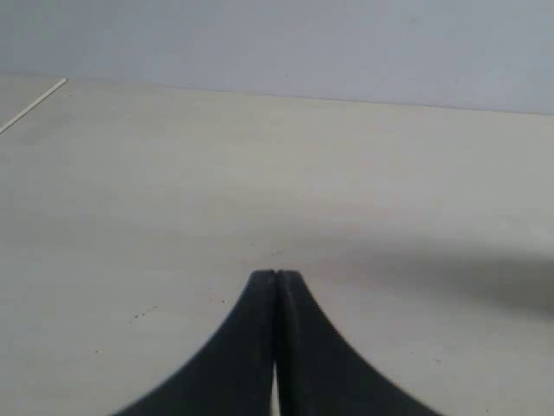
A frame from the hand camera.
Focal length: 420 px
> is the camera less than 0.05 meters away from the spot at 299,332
no
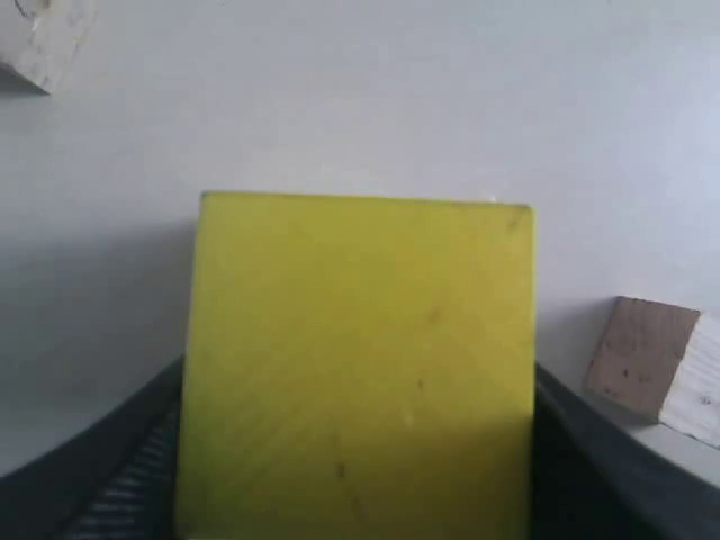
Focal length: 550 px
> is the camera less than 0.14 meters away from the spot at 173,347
no
